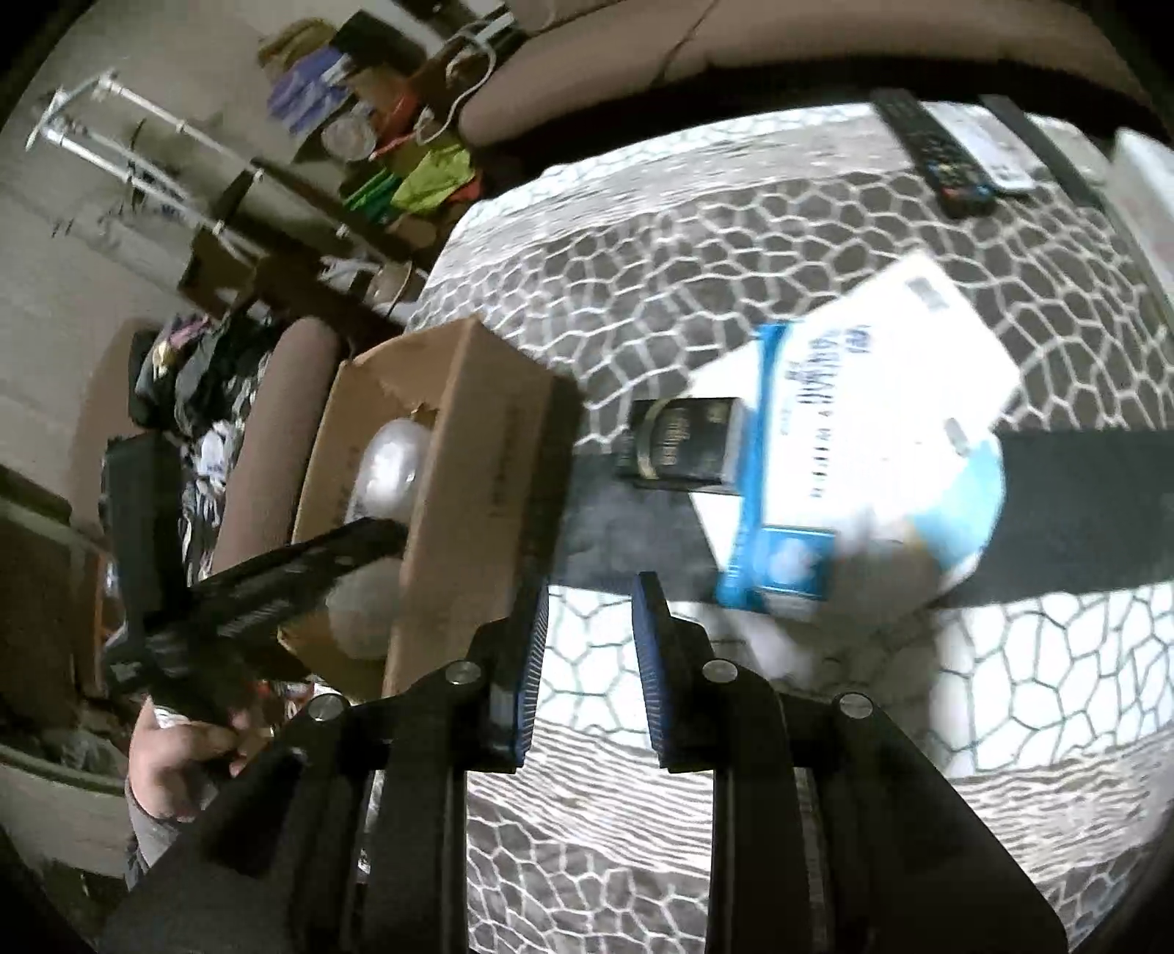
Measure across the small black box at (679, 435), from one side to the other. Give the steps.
Real span ≈ 5.2 cm
Edge pixels: (677, 489), (681, 398)
Span in pixels = sqrt((681 - 677)^2 + (489 - 398)^2) = 91 px
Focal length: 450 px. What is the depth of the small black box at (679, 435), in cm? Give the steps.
Distance = focal length * real span / span in pixels = 450 * 5.2 / 91 = 25.7 cm
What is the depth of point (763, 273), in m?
0.275
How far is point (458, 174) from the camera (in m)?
1.050
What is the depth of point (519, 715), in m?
0.070
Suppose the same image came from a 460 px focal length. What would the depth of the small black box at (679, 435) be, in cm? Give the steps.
Distance = focal length * real span / span in pixels = 460 * 5.2 / 91 = 26.3 cm
